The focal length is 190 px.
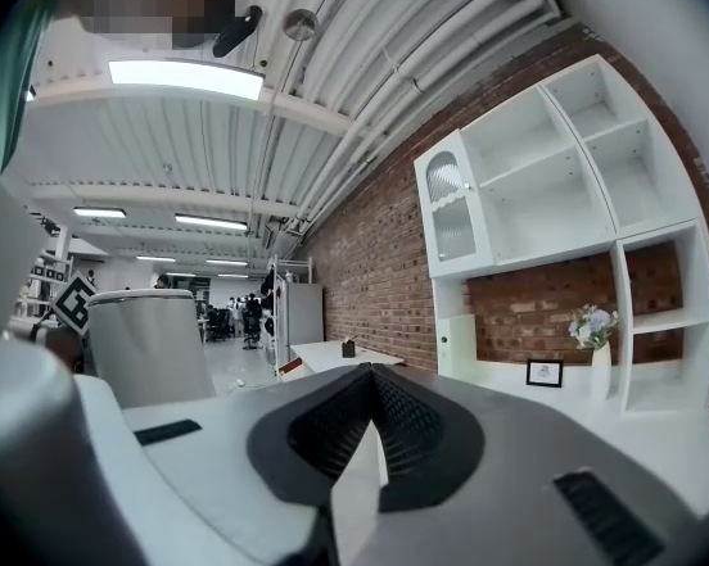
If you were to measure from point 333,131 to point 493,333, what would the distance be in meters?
2.072

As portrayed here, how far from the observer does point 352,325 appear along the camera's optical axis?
7.233 feet

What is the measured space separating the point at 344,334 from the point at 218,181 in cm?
297.7

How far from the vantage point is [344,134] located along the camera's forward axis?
5.194 ft

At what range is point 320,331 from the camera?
2.822m

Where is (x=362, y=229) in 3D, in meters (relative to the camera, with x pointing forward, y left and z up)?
(2.051, -0.087, 0.587)

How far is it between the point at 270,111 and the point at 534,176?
1.908 meters

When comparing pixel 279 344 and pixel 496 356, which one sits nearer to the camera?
pixel 496 356

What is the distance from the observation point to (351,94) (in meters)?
1.329

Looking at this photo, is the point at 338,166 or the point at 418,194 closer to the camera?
the point at 418,194

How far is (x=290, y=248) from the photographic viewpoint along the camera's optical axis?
15.527 ft

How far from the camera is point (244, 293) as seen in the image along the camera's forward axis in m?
5.144

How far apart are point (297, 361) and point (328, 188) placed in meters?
2.106

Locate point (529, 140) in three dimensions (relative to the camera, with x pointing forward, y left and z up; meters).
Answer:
(0.563, -0.812, 0.664)

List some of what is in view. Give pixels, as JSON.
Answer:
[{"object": "kettle", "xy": [150, 343]}]

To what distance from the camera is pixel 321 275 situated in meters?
3.165

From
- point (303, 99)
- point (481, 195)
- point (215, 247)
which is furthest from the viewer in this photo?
point (215, 247)

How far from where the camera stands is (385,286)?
1.682 meters
